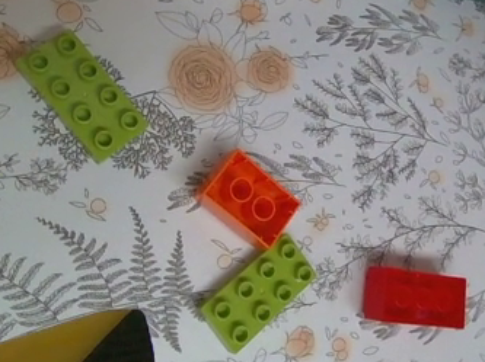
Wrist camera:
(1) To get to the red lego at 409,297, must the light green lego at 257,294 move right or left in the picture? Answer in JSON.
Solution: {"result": "right"}
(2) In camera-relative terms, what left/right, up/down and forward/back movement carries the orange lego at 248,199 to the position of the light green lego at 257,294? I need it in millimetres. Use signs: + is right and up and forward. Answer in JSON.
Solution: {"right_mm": 4, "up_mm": -52, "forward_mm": 4}
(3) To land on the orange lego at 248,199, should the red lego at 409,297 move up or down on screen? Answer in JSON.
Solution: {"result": "up"}
